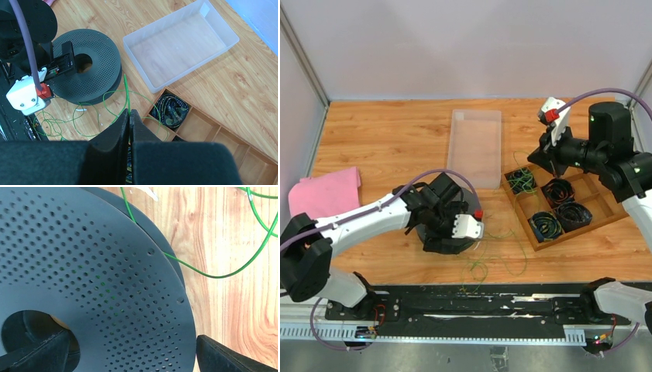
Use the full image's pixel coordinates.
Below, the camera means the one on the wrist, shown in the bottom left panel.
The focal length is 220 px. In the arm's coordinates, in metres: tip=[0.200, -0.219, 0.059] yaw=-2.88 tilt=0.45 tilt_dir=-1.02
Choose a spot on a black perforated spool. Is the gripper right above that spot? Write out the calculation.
Black perforated spool: at (66, 260)
Spot straight below the gripper: (132, 335)
Gap right in the picture ~ -0.035 m
Gap up in the picture ~ 0.052 m
Picture right, in the arm's axes = (cos(yaw), sin(yaw)) = (cos(-2.88), sin(-2.88)) = (-0.966, -0.259)
Picture up, in the arm's axes = (-sin(yaw), cos(yaw)) = (0.259, -0.966)
Move = gap right * picture right + gap up * picture up = -0.035 * (-0.966, -0.259) + 0.052 * (0.259, -0.966) = (0.047, -0.041) m
New position = tip + move = (0.200, -0.219) + (0.047, -0.041) = (0.247, -0.260) m
Distance to move = sqrt(0.047**2 + (-0.041)**2) = 0.062 m
Lined up (within 0.02 m)? 0.062 >= 0.02, so no
